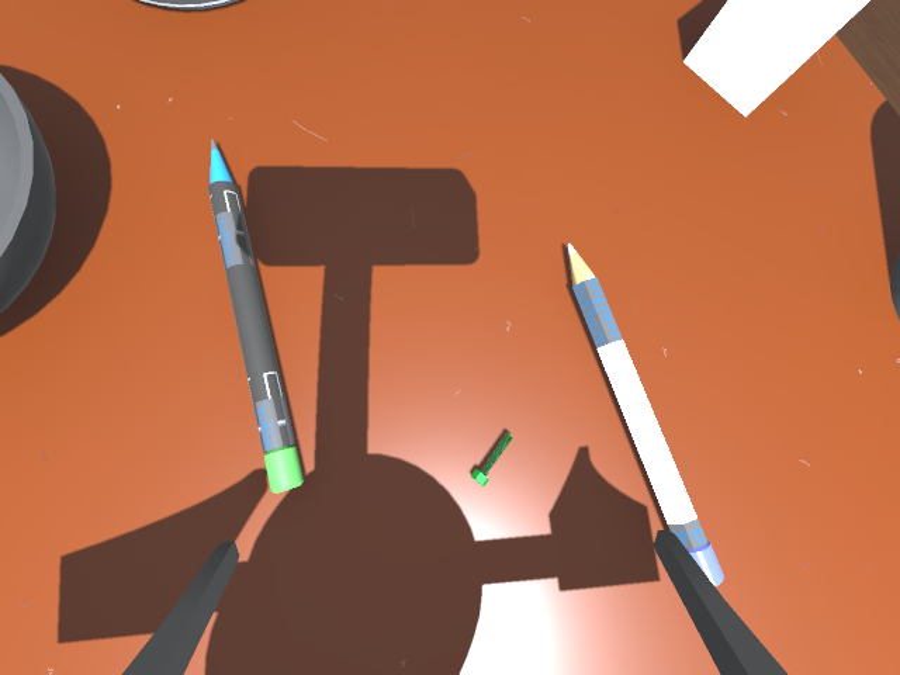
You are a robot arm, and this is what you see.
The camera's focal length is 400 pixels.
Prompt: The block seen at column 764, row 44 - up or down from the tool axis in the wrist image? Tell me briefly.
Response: Nudge it up.

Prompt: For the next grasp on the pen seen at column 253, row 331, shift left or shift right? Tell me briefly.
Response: Should be left.

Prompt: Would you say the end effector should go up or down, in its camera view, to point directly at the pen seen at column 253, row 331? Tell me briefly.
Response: That's a move up.

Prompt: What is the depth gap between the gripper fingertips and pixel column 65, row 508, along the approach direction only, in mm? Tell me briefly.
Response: Something like 22 millimetres.

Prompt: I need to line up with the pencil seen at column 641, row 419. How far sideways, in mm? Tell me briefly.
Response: About 63 millimetres right.

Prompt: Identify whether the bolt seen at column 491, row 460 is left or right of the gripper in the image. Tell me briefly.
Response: It's right for the bolt seen at column 491, row 460.

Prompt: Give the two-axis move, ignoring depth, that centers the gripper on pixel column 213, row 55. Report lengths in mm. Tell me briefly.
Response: Roughly 90 millimetres left and 120 millimetres up.

